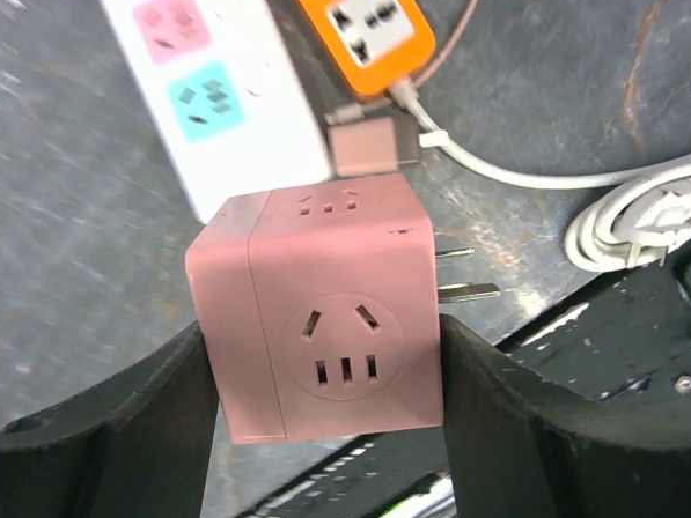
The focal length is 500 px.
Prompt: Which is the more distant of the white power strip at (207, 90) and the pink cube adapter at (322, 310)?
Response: white power strip

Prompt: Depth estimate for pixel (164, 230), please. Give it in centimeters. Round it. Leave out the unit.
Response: 30

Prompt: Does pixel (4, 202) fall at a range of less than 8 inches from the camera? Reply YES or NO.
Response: NO

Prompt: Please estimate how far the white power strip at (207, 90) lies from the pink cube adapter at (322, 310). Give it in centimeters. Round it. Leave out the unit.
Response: 18

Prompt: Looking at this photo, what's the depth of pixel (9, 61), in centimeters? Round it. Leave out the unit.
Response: 29

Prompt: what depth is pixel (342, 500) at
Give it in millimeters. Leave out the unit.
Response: 325

